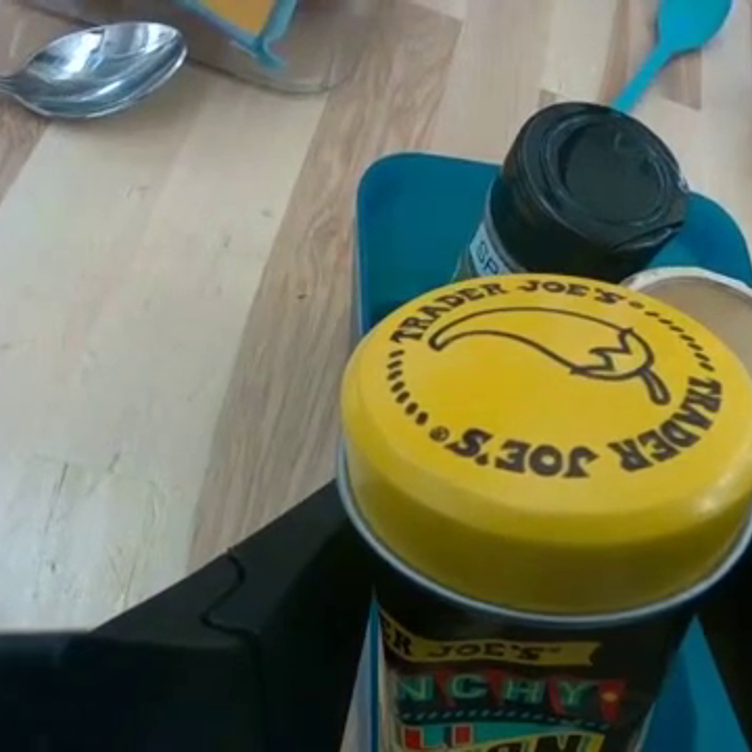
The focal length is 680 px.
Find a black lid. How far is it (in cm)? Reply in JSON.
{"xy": [588, 199], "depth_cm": 15.4}
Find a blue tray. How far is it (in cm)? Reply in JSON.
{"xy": [420, 189], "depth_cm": 21.4}
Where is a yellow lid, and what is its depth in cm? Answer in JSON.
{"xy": [556, 416], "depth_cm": 6.8}
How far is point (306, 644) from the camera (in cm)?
7.1
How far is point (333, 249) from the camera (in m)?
0.254
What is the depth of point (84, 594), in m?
0.186
